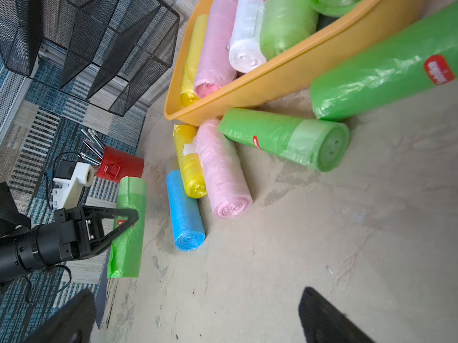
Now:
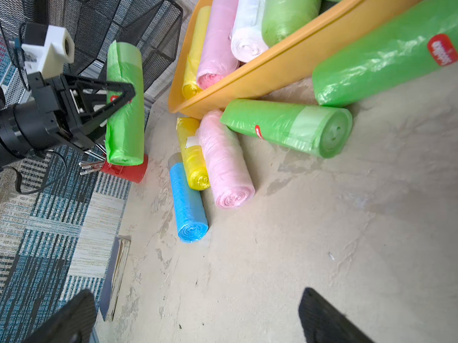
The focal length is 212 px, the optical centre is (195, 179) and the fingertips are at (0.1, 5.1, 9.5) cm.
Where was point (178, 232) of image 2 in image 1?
[175, 241]
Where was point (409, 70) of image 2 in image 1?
[406, 87]
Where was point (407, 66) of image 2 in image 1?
[404, 84]
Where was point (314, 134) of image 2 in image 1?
[312, 148]
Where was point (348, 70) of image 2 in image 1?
[346, 86]
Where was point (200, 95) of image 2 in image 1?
[198, 103]
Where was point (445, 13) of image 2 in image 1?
[441, 35]
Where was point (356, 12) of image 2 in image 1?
[353, 30]
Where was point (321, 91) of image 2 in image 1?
[319, 105]
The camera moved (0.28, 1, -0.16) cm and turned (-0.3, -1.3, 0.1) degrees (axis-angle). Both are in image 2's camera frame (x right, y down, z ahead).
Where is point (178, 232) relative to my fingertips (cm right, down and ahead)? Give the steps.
In image 1: (175, 241)
Lens distortion: small
Corrected for the turn = (175, 241) rotated by (0.3, 1.3, -0.1) degrees = (180, 240)
Disparity in y = 240 - 232 = 8 px, too small to triangulate
Depth by eye ≈ 31.4 cm
Right of the camera ≈ -2.6 cm
Down from the camera ≈ 7.4 cm
From the fingertips = (right, down, depth) - fingertips = (-2.6, 7.4, 31.4) - (0.1, 5.1, 9.5) = (-2.7, 2.3, 21.9) cm
Between the fingers? no
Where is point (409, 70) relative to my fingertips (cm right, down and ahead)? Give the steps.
In image 1: (406, 87)
Lens distortion: small
Corrected for the turn = (406, 87) rotated by (0.3, 1.3, -0.1) degrees = (416, 83)
Disparity in y = 83 - 70 = 13 px
Pixels from centre = 83 - 179 = -96 px
Depth = (focal length × move down - pixels from centre × move ahead) / disparity = (212 × 1 - (-96) × (-0.16)) / 13 = (212 - 15.36) / 13 = 196.64 / 13 = 15.1 cm
Right of the camera ≈ 15.3 cm
Down from the camera ≈ -7.3 cm
From the fingertips = (right, down, depth) - fingertips = (15.3, -7.3, 15.1) - (0.1, 5.1, 9.5) = (15.2, -12.4, 5.6) cm
Between the fingers? no
